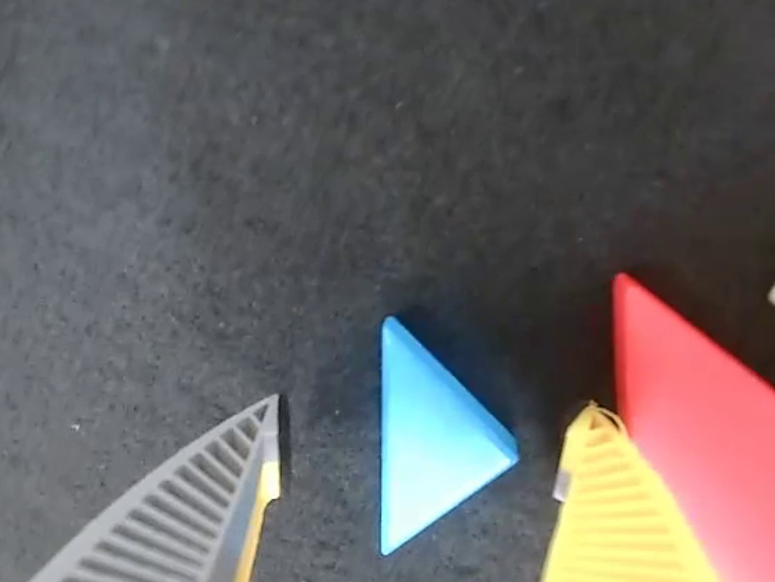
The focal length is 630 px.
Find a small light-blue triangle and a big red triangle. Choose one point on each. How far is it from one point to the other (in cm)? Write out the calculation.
Small light-blue triangle: pixel (435, 436), depth ≈ 11.4 cm
Big red triangle: pixel (705, 436), depth ≈ 10.2 cm
Gap across the image ≈ 4.1 cm
Depth gap = 11.4 - 10.2 = 1.2 cm
Total distance = √(gap across the image² + depth gap²) = √(4.1² + 1.2²) = 4.3 cm
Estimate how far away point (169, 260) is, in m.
0.119
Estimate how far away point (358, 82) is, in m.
0.100
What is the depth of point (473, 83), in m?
0.097
